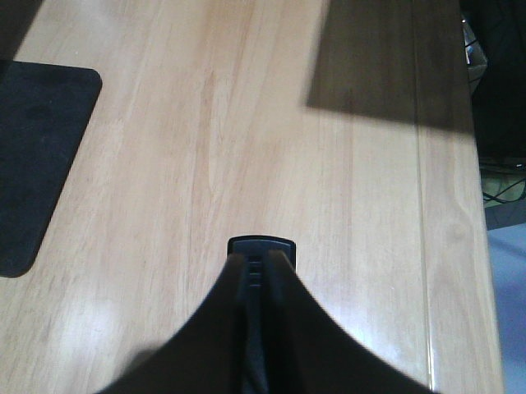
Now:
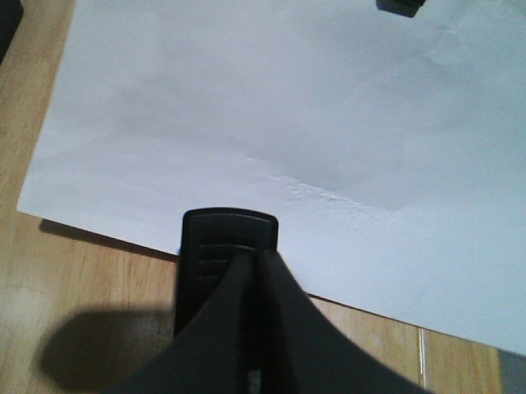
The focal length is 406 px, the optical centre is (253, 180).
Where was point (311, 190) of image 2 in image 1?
[332, 219]
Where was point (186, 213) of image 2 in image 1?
[230, 239]
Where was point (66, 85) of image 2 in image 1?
[137, 141]
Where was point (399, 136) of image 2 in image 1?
[408, 172]
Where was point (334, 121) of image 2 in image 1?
[351, 160]
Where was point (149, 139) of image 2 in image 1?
[200, 180]
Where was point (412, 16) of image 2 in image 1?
moved
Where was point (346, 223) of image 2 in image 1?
[363, 247]
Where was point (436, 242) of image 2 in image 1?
[442, 262]
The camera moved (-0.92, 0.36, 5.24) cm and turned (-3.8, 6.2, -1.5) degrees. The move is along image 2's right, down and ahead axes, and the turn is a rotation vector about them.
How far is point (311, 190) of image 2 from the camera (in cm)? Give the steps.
Same point in image 1: (332, 219)
Lens distortion: small
Without the rotation = (332, 219) rotated by (3.8, -6.2, 1.5) degrees = (286, 193)
Parallax in x = 286 - 311 = -25 px
Pixels from centre = 286 - 253 = 33 px
Depth = (focal length * move right - pixels from centre * move ahead) / parallax = (406 * (-0.92) - 33 * 5.24) / (-25) = (-373.52 - 172.92) / (-25) = -546.44 / (-25) = 21.9 cm
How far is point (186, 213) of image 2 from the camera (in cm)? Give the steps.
Same point in image 1: (230, 239)
Lens distortion: small
Without the rotation = (230, 239) rotated by (3.8, -6.2, 1.5) degrees = (185, 211)
Parallax in y = 211 - 213 = -2 px, too small to triangulate
Depth ~ 13.1 cm
